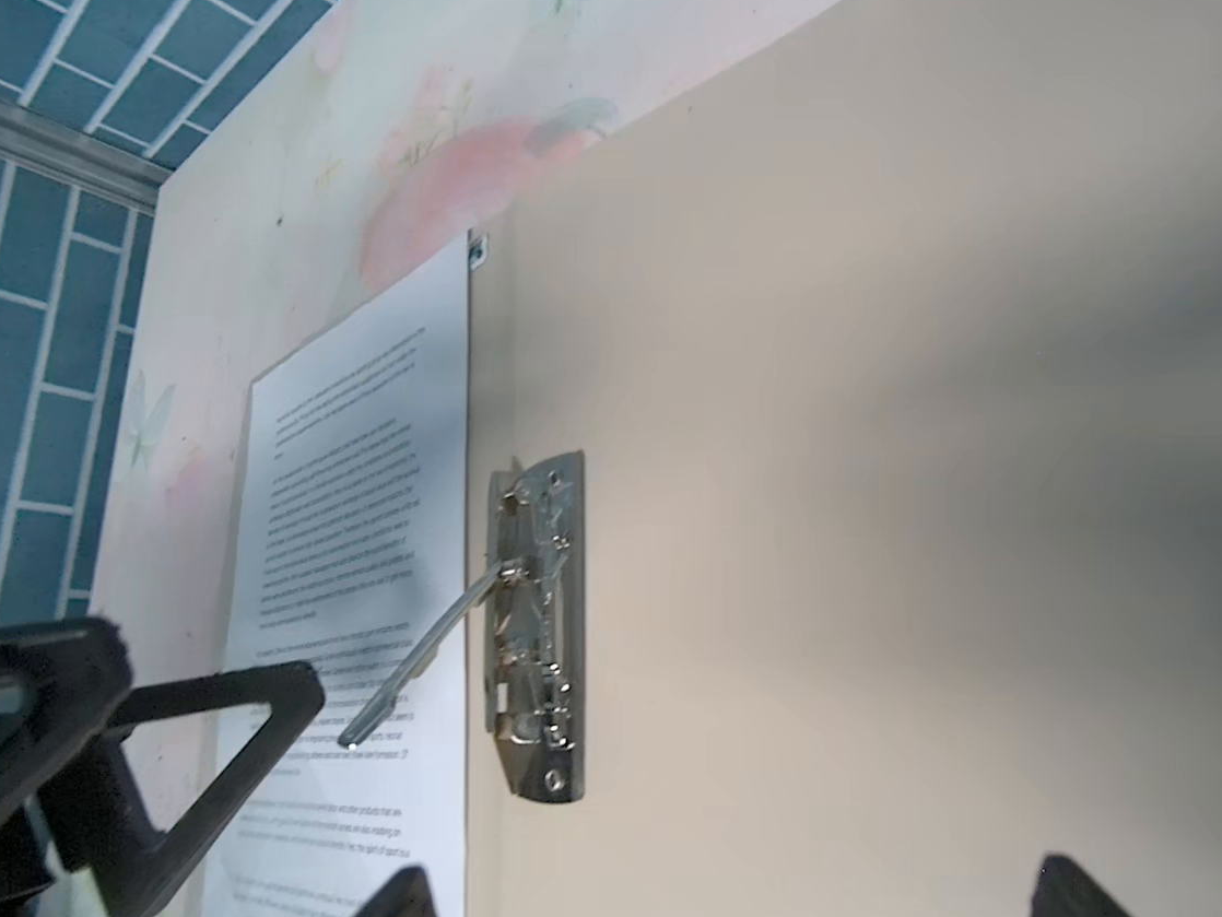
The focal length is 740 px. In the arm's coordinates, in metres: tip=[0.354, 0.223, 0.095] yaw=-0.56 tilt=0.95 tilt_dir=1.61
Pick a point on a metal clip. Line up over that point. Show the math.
Metal clip: pixel (532, 576)
Where the gripper would land: (949, 813)
Error right in the picture ≈ -0.135 m
Error up in the picture ≈ 0.058 m
Picture right, in the arm's axes = (cos(yaw), sin(yaw)) = (cos(-0.56), sin(-0.56)) = (0.847, -0.531)
Picture up, in the arm's axes = (-sin(yaw), cos(yaw)) = (0.531, 0.847)
Move = error right × picture right + error up × picture up = -0.135 × (0.847, -0.531) + 0.058 × (0.531, 0.847) = (-0.084, 0.121) m
Goal = tip + move = (0.354, 0.223) + (-0.084, 0.121) = (0.270, 0.344) m
Distance to move = √((-0.084)² + 0.121²) = 0.147 m
Already lined up (within 0.02 m)? 0.147 ≥ 0.02, so no
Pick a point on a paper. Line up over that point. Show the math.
Paper: pixel (350, 513)
Where the gripper would land: (949, 813)
Error right in the picture ≈ -0.264 m
Error up in the picture ≈ 0.096 m
Picture right, in the arm's axes = (cos(yaw), sin(yaw)) = (cos(-0.56), sin(-0.56)) = (0.847, -0.531)
Picture up, in the arm's axes = (-sin(yaw), cos(yaw)) = (0.531, 0.847)
Move = error right × picture right + error up × picture up = -0.264 × (0.847, -0.531) + 0.096 × (0.531, 0.847) = (-0.173, 0.221) m
Goal = tip + move = (0.354, 0.223) + (-0.173, 0.221) = (0.181, 0.444) m
Distance to move = √((-0.173)² + 0.221²) = 0.281 m
Already lined up (within 0.02 m)? 0.281 ≥ 0.02, so no
